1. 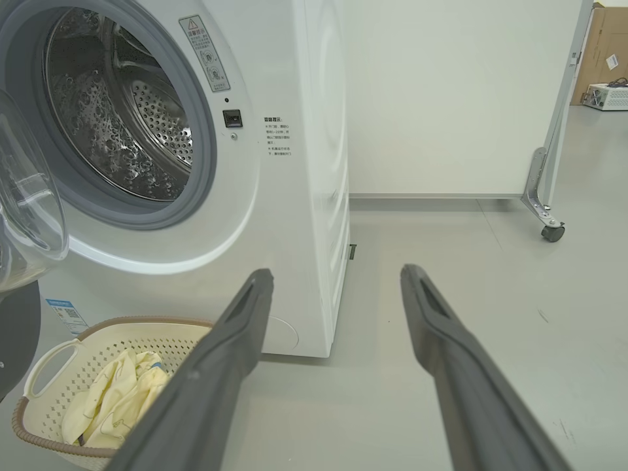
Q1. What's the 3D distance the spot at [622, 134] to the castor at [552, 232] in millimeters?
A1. around 1432 millimeters

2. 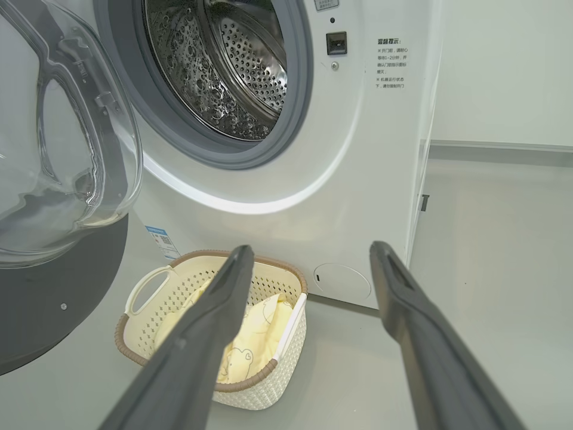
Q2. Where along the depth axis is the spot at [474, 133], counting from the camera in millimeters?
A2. around 838 millimeters

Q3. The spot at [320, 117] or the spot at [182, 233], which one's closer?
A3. the spot at [320, 117]

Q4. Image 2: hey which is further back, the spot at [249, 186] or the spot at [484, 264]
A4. the spot at [484, 264]

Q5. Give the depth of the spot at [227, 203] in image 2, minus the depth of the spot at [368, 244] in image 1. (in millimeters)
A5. -428 millimeters

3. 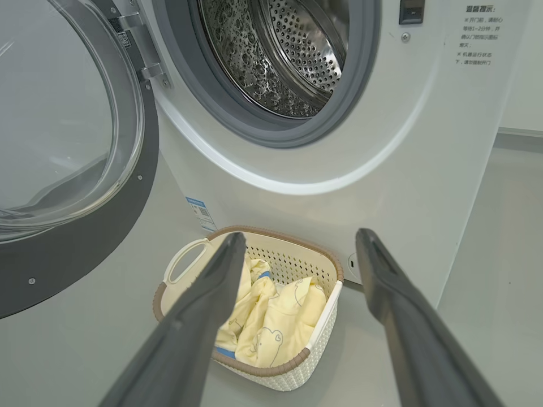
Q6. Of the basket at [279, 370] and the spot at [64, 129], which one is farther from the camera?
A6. the spot at [64, 129]

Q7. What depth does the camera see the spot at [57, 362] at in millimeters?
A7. around 568 millimeters

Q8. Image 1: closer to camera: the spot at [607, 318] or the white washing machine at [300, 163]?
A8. the white washing machine at [300, 163]

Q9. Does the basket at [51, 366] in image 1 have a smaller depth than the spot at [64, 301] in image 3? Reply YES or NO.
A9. YES

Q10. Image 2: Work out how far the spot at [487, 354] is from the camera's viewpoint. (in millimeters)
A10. around 451 millimeters

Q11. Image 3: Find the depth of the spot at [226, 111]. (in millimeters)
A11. around 454 millimeters

